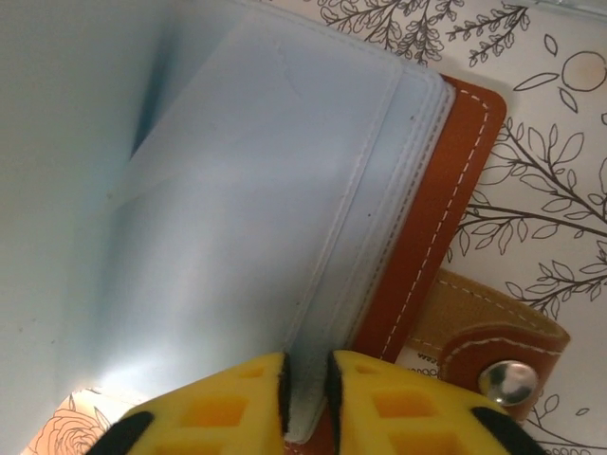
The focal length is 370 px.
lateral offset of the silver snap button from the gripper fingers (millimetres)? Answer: Right 43 millimetres
